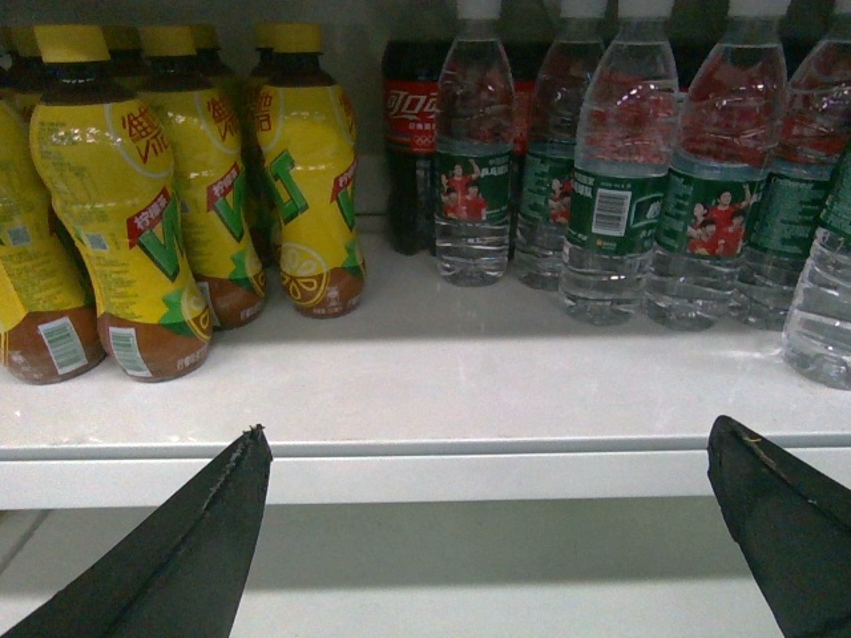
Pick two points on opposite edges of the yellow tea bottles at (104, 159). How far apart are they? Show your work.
Real size ~ 19.9 cm
Opposite edges: (54, 25), (185, 373)
Size in the image = sqrt((185 - 54)**2 + (373 - 25)**2) = 372 px
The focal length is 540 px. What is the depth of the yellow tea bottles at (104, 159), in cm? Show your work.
Depth = focal length * real size / size in the image = 540 * 19.9 / 372 = 28.9 cm
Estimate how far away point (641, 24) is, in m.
0.327
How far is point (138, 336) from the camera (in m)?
0.322
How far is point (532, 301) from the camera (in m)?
0.450
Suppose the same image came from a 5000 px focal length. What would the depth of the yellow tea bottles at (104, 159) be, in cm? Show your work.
Depth = focal length * real size / size in the image = 5000 * 19.9 / 372 = 267.5 cm
